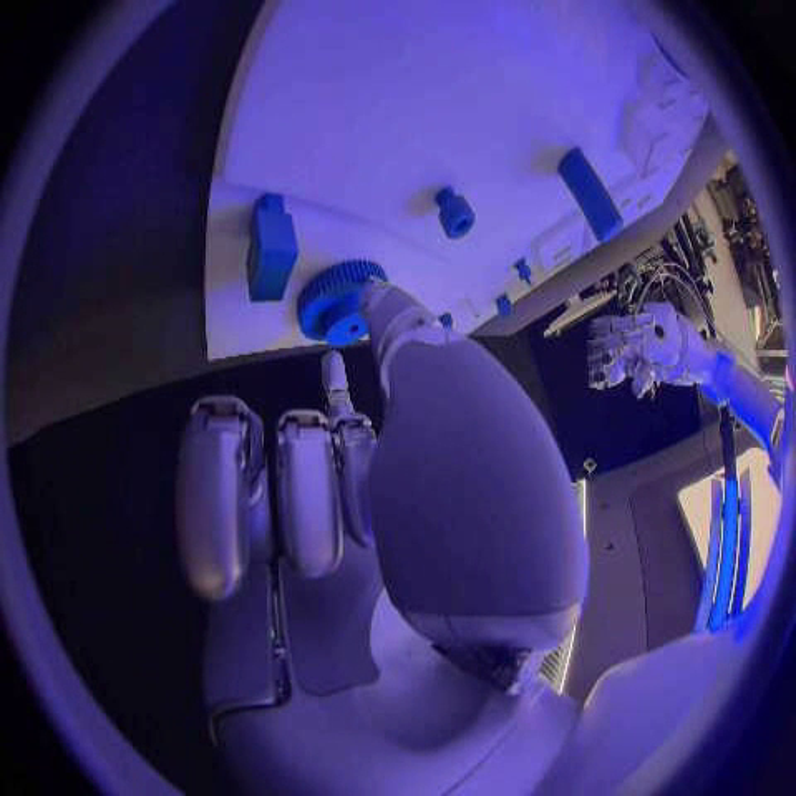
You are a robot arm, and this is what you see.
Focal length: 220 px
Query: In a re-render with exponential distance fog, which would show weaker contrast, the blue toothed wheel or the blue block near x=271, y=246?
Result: the blue toothed wheel
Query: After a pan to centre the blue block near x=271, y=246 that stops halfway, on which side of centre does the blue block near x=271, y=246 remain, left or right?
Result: left
